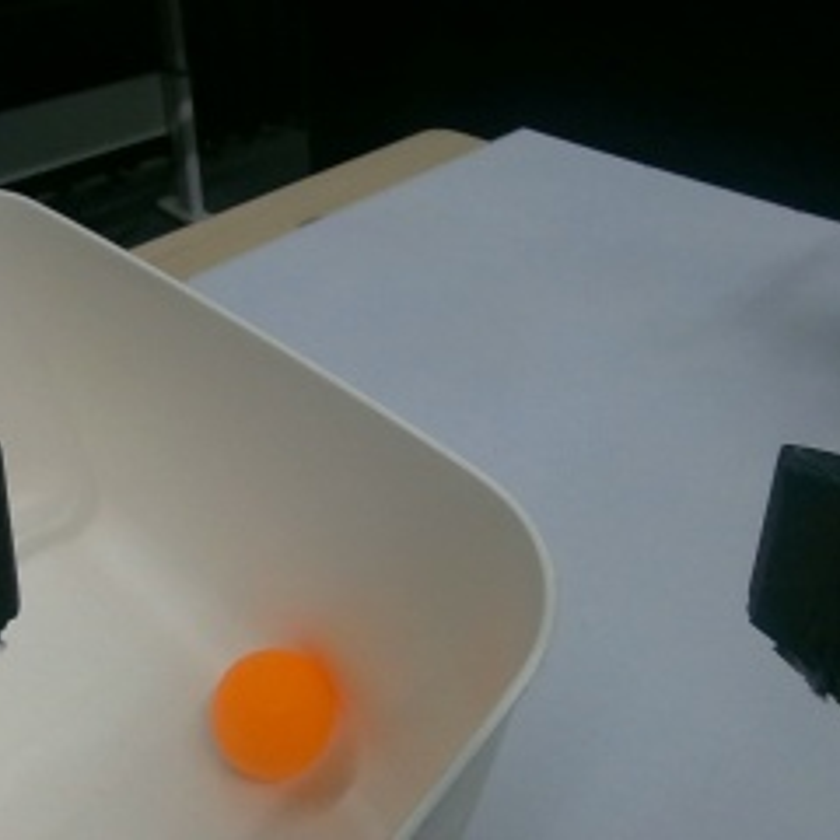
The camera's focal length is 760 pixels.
Operator: Up or down in the image: which way must the white plastic bin at pixel (246,516) move to reach the ping-pong ball?
(A) up
(B) down
Robot: (B) down
Operator: Is the ping-pong ball too wide for the jaws at an opening of 0.02 m?
(A) Yes
(B) No
Robot: (A) Yes
